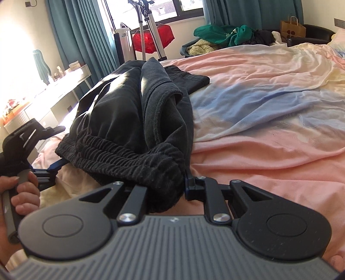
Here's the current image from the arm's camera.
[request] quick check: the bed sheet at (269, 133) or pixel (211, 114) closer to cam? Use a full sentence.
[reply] In the comparison between the bed sheet at (269, 133) and pixel (211, 114), the closer to the camera is the bed sheet at (269, 133).
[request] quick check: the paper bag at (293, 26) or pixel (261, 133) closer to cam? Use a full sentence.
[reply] In the comparison between the paper bag at (293, 26) and pixel (261, 133), the closer to the camera is pixel (261, 133).
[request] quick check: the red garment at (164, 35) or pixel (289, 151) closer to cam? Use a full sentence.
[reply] In the comparison between the red garment at (164, 35) and pixel (289, 151), the closer to the camera is pixel (289, 151).
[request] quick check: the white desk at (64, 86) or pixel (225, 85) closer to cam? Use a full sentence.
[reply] In the comparison between the white desk at (64, 86) and pixel (225, 85), the closer to the camera is pixel (225, 85).
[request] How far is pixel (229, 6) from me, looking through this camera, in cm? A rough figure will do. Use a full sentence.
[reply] The estimated depth of pixel (229, 6) from the camera is 122cm.
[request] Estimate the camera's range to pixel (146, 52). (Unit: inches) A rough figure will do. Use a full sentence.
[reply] Along the camera's viewing axis, pixel (146, 52) is 52in out.
